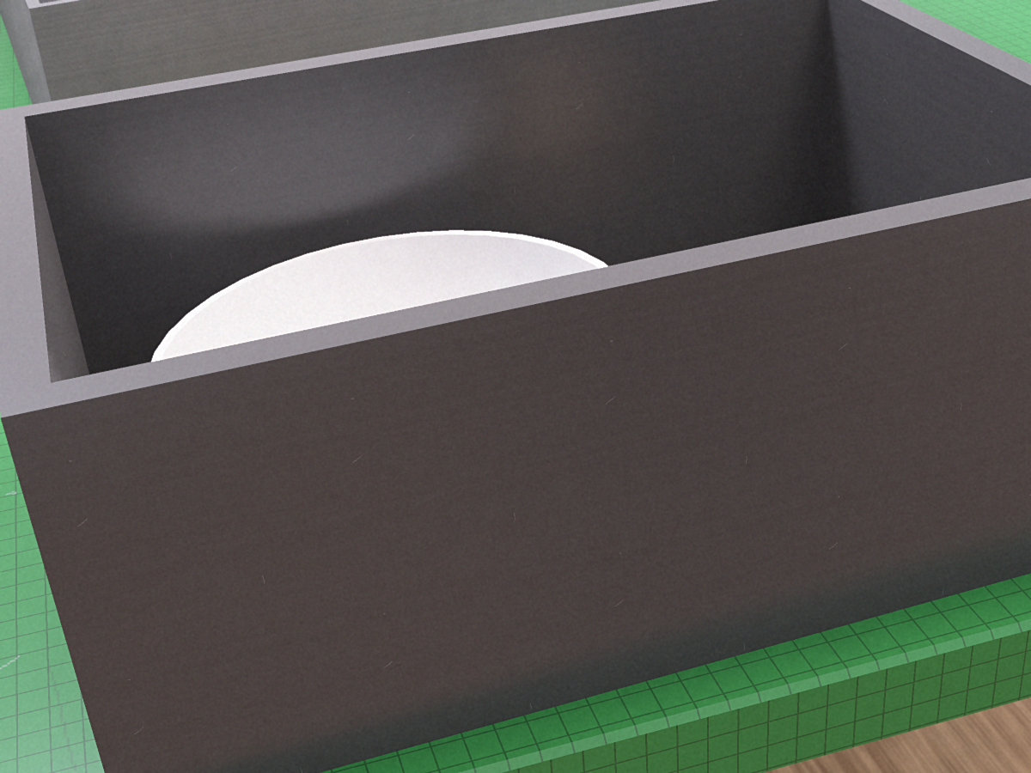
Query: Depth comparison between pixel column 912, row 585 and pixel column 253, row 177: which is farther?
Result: pixel column 253, row 177
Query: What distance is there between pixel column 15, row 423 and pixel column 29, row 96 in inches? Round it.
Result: 24 inches
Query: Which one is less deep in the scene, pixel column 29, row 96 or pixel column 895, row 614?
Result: pixel column 895, row 614
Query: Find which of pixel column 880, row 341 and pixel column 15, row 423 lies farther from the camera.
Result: pixel column 880, row 341
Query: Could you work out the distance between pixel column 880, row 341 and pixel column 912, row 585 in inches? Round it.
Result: 3 inches
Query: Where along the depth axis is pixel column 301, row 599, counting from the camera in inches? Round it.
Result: 14 inches
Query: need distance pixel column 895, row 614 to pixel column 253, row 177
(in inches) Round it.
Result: 10 inches
